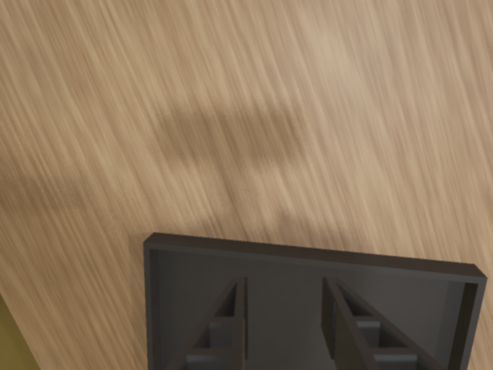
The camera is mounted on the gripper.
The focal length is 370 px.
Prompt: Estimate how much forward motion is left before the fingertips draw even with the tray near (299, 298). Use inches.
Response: Roughly 6.1 inches.

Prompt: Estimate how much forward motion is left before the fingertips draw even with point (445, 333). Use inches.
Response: Roughly 5.5 inches.

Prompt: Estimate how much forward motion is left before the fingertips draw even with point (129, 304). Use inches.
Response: Roughly 7.1 inches.

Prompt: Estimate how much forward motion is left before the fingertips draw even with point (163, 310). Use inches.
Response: Roughly 6.8 inches.

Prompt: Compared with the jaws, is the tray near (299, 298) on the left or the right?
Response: My answer: right.

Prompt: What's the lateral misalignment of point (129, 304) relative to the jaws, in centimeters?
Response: Best guess: 11.2 centimeters left.

